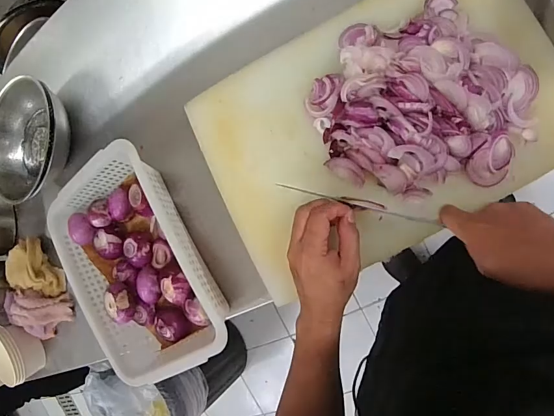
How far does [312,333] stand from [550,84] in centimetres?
39.5

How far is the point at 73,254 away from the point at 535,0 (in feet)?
2.638

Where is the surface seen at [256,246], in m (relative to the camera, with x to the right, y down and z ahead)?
(-0.026, 0.049, 0.515)

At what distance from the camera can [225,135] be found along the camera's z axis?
0.523 meters

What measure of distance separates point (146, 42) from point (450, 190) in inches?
21.00

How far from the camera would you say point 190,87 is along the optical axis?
1.973 feet

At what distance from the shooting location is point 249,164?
1.673 ft

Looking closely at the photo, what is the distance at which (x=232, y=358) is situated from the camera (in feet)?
4.847

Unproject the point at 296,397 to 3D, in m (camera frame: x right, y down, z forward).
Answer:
(0.015, 0.215, 0.417)

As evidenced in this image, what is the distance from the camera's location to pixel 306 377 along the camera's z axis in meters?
0.419

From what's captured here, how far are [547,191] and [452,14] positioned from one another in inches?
41.68

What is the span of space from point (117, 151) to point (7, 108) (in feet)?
1.238

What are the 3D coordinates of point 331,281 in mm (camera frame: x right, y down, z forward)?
(56, 78, 417)

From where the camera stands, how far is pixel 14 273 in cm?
71.5

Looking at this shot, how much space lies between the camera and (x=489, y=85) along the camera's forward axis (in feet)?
1.235

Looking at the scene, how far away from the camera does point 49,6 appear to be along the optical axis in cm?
103.9

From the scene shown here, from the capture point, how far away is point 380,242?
0.467 m
